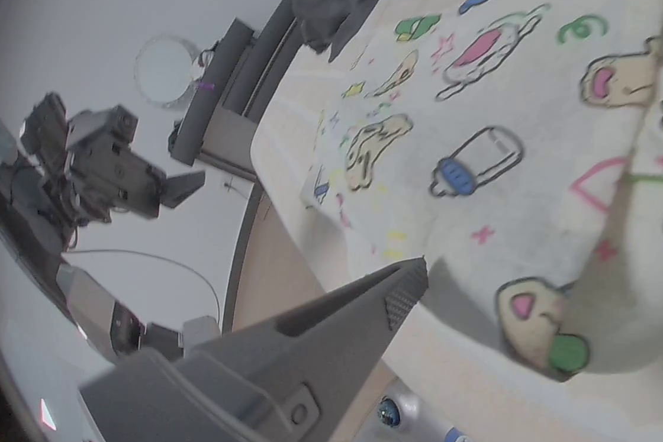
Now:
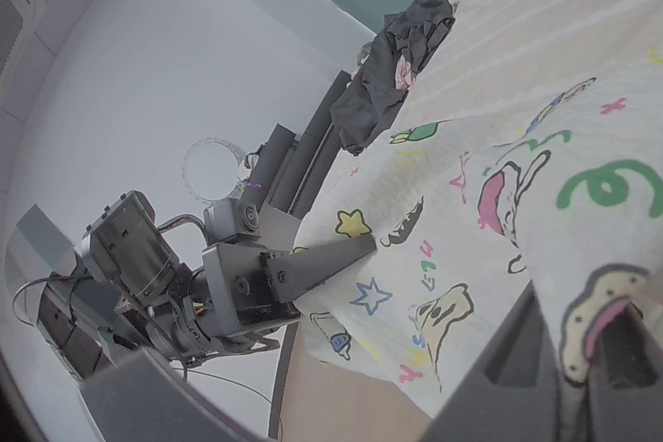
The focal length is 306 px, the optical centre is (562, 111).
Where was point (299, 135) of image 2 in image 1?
[259, 31]
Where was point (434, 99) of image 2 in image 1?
out of view
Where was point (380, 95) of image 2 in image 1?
out of view
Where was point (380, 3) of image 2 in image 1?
out of view
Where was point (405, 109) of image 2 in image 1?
out of view
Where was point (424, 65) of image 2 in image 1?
out of view
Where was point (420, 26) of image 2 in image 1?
out of view
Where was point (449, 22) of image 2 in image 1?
out of view
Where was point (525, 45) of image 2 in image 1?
out of view
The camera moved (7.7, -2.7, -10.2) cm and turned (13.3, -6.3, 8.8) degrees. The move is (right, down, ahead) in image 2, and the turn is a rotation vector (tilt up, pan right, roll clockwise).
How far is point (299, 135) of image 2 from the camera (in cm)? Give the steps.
In image 1: (259, 31)
Lens distortion: too large to triangulate
Depth by eye ≈ 192.3 cm
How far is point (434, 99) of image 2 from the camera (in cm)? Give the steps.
In image 1: out of view, so can't triangulate
Depth by eye ≈ 51.0 cm
